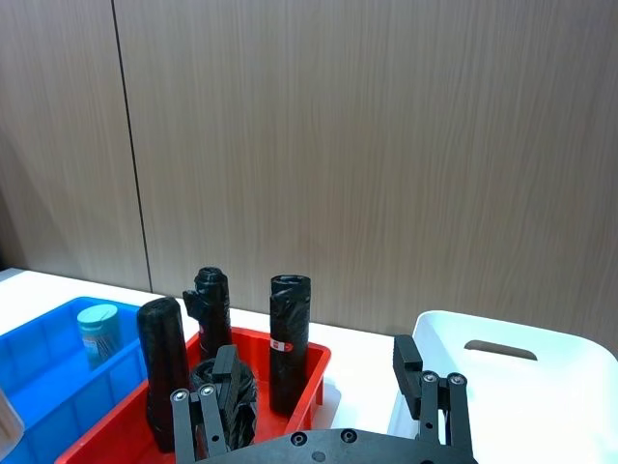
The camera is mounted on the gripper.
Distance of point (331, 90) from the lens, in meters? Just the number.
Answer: 0.534
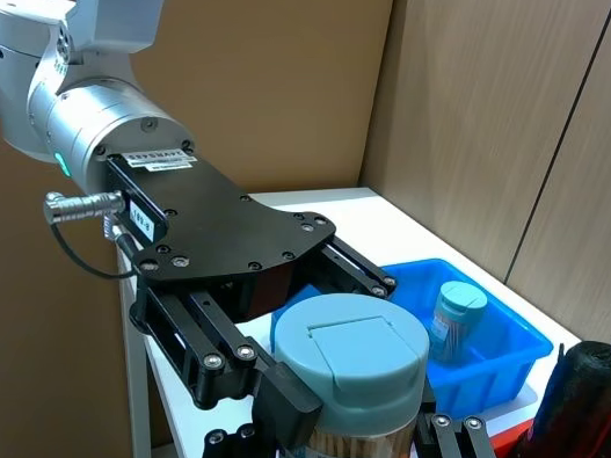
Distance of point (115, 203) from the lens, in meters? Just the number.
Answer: 0.196
